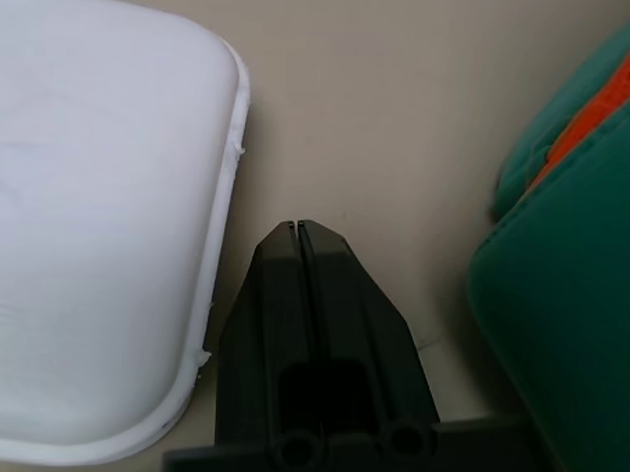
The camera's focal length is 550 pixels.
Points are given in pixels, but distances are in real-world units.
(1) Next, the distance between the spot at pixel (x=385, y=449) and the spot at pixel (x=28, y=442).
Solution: About 68 millimeters
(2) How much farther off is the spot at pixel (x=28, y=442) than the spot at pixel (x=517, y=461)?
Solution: About 30 millimeters
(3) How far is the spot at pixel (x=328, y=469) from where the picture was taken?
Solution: About 68 millimeters
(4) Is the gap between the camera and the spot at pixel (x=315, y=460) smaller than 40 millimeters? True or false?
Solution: False
